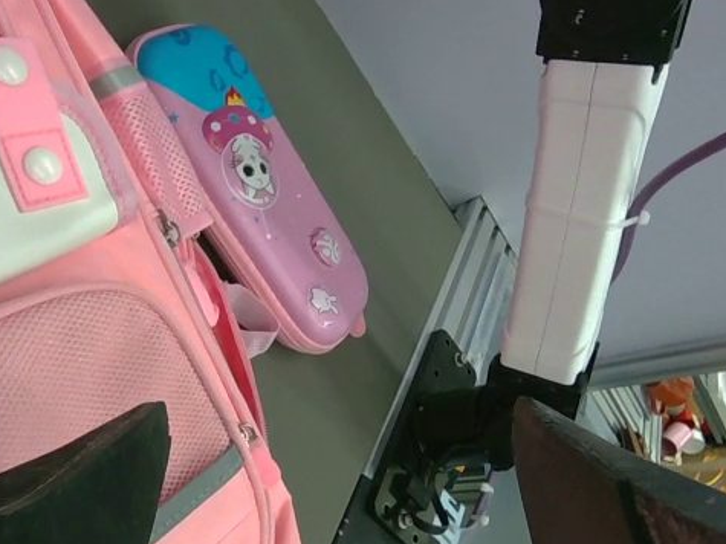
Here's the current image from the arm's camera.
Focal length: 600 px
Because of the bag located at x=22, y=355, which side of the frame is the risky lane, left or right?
left
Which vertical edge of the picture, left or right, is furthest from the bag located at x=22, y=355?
right
